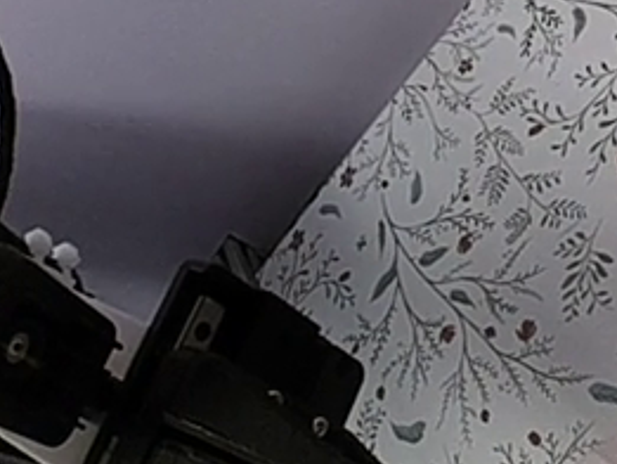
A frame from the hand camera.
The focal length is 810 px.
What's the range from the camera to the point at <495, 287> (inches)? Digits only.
17.2

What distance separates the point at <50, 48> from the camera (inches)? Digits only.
23.3

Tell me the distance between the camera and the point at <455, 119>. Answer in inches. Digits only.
20.9

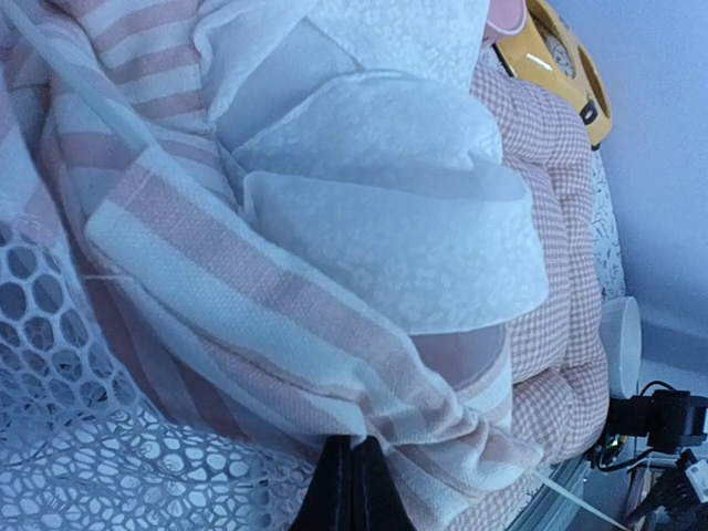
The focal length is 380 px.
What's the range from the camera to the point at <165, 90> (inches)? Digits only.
4.7

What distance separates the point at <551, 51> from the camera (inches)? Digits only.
17.4

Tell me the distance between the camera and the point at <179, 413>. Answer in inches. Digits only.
4.3

